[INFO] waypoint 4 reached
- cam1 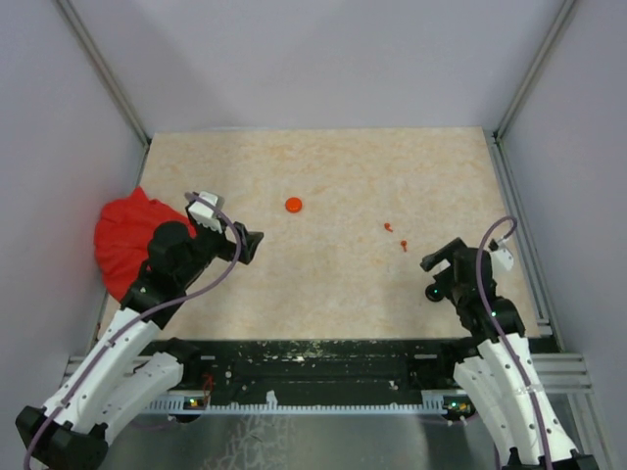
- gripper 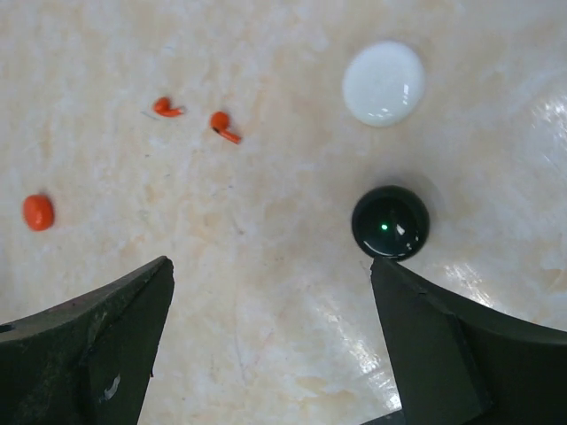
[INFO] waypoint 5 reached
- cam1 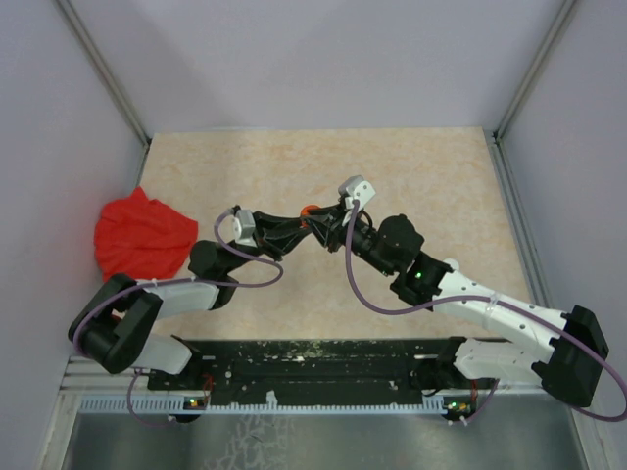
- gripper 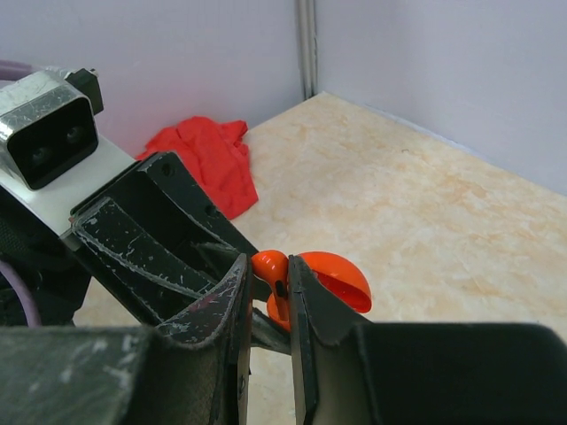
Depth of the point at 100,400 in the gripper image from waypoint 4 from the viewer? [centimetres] 8.6 centimetres
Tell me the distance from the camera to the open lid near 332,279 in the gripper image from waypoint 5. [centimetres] 15.4 centimetres
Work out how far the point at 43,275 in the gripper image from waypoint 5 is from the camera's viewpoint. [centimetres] 25.3 centimetres
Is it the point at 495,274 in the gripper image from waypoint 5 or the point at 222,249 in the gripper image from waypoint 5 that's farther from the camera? the point at 495,274 in the gripper image from waypoint 5
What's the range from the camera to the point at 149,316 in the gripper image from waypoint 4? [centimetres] 11.9 centimetres
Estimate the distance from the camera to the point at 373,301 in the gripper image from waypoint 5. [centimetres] 46.2 centimetres
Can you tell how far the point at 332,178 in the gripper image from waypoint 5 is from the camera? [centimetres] 64.7 centimetres
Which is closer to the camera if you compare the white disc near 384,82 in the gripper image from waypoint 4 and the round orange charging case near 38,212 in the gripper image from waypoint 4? the white disc
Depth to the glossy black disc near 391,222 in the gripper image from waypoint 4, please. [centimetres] 21.1 centimetres
